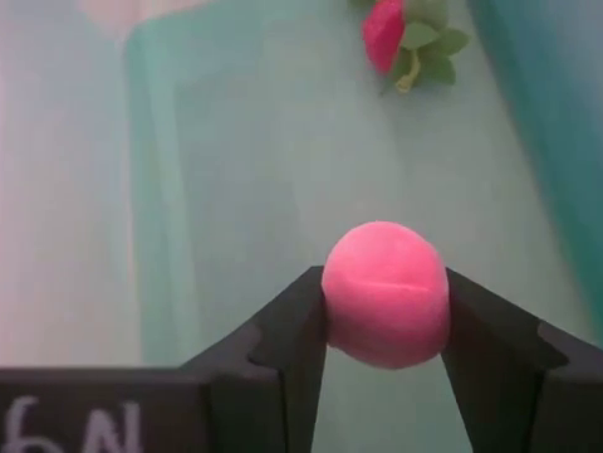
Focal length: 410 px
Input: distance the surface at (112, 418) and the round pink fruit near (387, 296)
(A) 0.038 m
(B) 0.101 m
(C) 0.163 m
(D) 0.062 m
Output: D
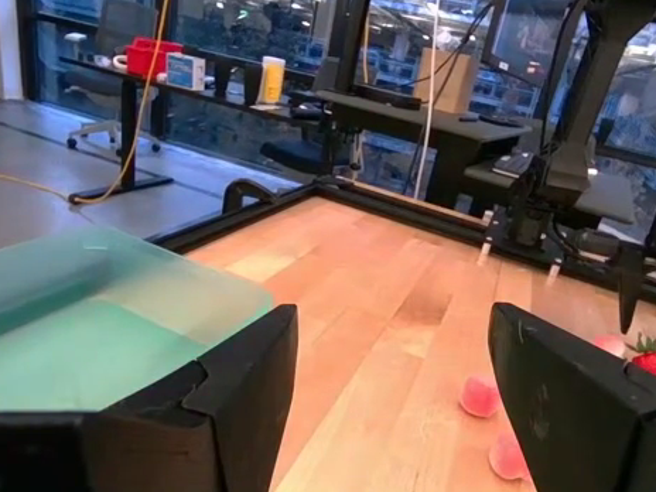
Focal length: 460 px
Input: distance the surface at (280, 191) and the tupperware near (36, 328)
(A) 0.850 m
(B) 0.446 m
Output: B
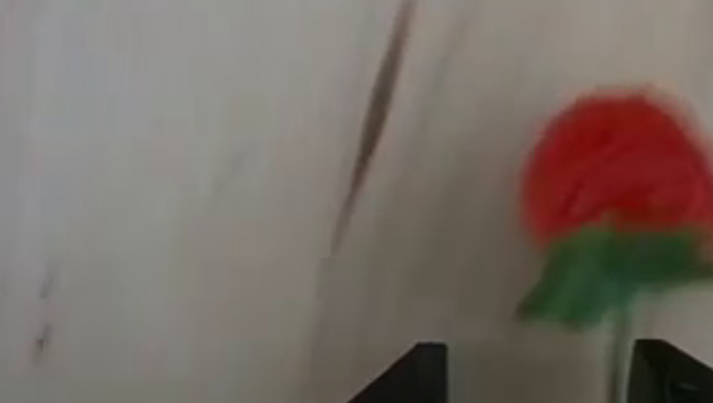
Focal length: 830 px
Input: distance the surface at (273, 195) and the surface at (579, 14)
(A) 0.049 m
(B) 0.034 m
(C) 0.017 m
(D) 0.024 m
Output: A
